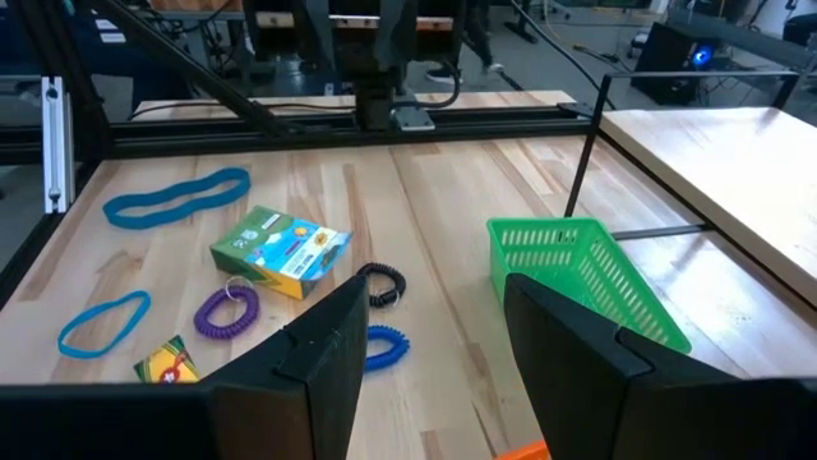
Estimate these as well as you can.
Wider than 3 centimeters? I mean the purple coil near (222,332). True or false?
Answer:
True
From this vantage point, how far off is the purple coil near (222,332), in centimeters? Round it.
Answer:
33 centimeters
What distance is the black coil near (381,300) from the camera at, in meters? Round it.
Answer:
0.37 meters
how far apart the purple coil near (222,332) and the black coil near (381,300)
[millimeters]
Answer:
131 millimeters
